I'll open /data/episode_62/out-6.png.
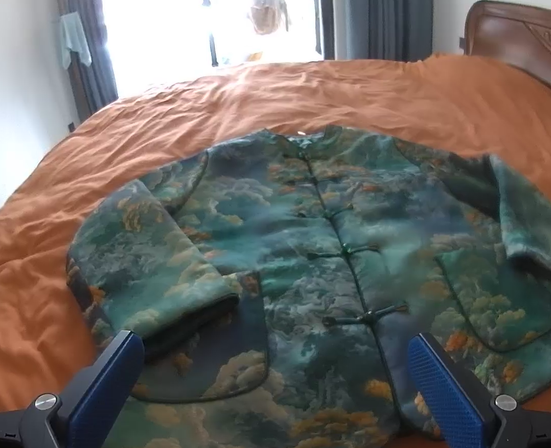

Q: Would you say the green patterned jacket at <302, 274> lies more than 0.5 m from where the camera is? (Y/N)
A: N
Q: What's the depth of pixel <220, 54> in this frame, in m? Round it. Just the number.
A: 2.45
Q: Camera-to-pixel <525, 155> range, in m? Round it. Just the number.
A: 0.60
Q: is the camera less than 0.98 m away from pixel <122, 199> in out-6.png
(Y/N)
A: Y
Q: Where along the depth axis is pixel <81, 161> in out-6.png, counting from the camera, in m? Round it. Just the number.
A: 0.66
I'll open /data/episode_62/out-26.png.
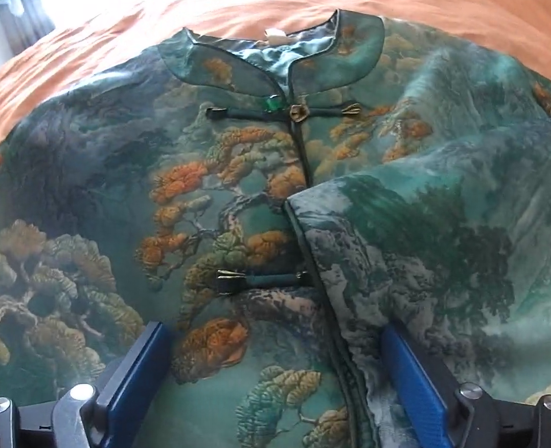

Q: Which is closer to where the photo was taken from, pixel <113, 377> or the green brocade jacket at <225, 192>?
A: pixel <113, 377>
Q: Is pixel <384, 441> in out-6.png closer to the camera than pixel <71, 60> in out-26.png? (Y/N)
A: Y
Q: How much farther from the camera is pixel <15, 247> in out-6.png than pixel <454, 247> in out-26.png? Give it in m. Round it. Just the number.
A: 0.29
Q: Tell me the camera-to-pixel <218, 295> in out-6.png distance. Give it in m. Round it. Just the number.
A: 0.26
